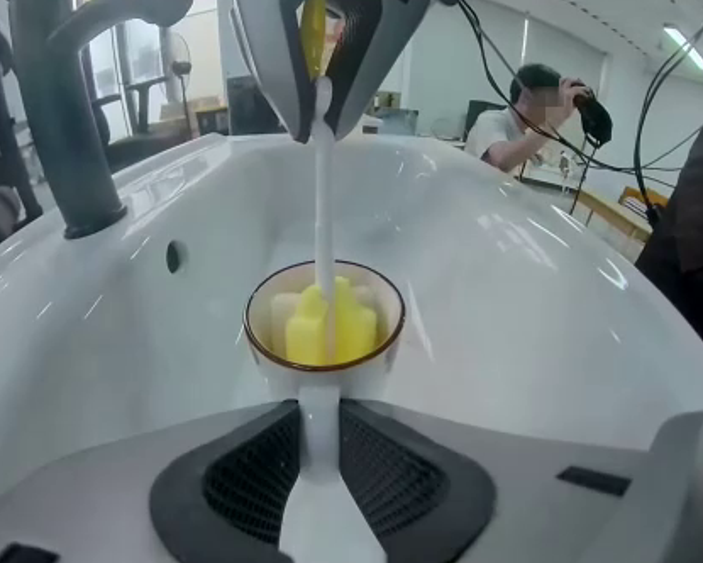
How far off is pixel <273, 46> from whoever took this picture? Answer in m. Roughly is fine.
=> 0.10 m.
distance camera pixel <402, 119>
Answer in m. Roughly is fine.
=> 2.59 m.
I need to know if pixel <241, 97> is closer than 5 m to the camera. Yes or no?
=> Yes.
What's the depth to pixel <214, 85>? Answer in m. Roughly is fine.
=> 2.52 m.
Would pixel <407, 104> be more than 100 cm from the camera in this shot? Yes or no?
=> Yes.
